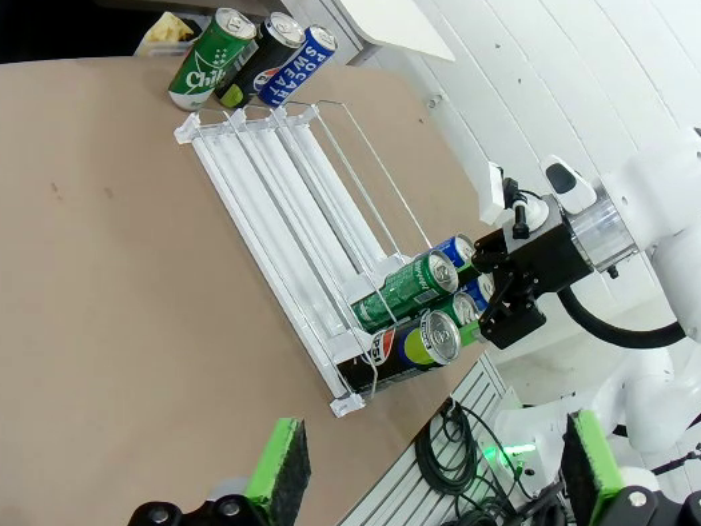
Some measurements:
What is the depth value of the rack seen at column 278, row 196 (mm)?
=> 589
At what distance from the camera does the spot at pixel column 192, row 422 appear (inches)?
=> 16
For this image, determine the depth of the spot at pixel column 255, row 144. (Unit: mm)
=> 604
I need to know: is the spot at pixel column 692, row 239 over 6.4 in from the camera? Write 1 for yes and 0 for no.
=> 1
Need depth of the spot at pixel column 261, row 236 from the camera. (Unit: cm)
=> 54
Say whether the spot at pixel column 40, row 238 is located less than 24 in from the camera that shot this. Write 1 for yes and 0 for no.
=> 1
